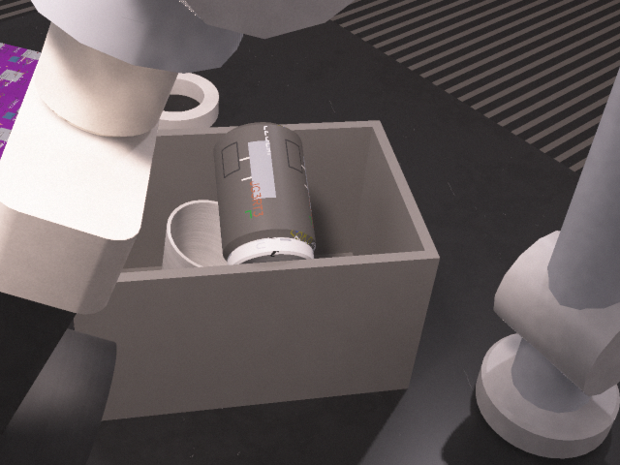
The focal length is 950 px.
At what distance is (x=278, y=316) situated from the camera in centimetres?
80.3

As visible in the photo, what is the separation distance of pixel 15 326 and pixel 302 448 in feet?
1.761

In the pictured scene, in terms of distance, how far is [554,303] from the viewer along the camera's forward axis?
0.787 metres

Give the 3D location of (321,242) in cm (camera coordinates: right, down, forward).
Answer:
(1.2, 1.1, 102.1)

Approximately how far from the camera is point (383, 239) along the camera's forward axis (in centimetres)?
92.0

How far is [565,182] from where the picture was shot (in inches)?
46.33

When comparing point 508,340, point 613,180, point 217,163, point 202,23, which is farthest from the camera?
point 508,340

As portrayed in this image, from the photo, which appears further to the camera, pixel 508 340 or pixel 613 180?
pixel 508 340

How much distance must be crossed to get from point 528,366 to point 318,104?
536mm

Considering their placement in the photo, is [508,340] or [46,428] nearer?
[46,428]

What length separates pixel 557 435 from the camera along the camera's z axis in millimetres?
838

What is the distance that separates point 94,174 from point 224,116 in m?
0.913

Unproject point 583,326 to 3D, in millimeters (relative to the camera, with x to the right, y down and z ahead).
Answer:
(221, 76, 769)

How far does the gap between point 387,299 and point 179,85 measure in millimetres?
541

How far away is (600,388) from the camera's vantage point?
81.0 cm

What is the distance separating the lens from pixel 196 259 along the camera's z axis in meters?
0.914

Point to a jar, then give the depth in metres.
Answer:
[263,195], 0.785 metres

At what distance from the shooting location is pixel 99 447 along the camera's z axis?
0.827 m
